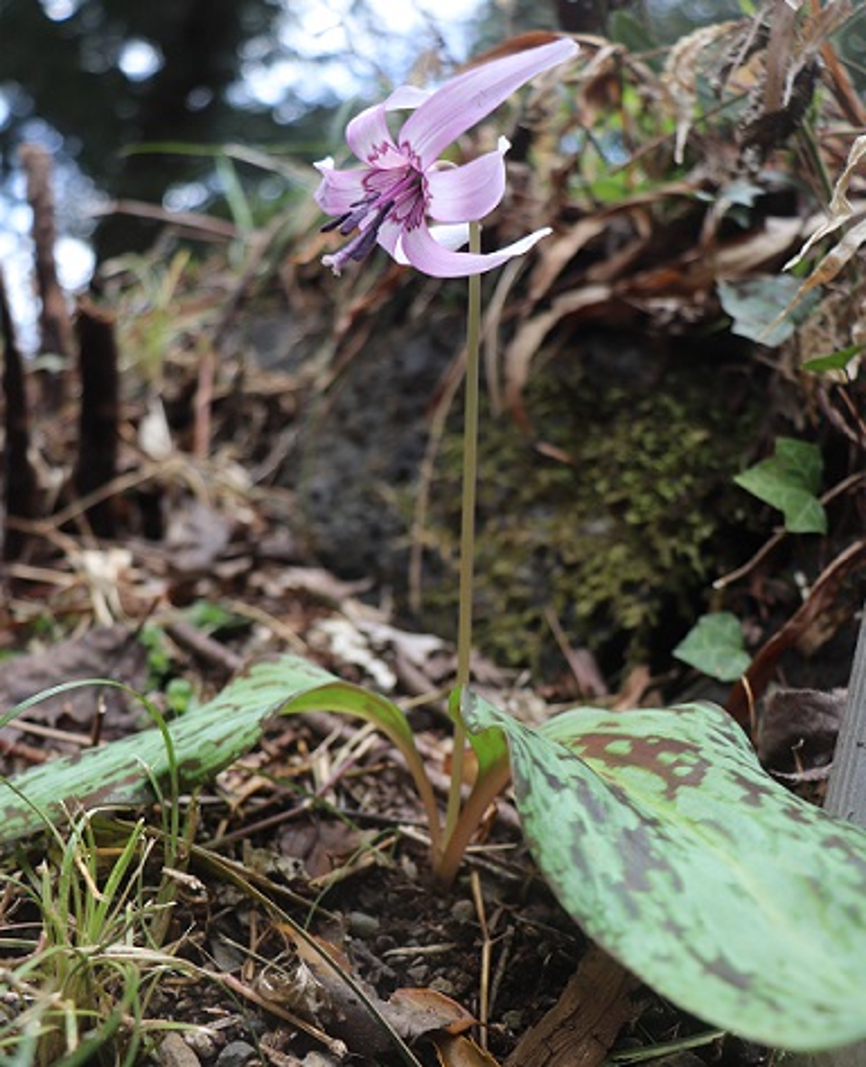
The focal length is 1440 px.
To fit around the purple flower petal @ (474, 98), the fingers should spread 0.010 m.
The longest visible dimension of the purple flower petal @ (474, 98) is 0.051 m.
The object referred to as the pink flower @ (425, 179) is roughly 0.070 m long.
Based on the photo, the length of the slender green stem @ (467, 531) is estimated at 0.142 m.
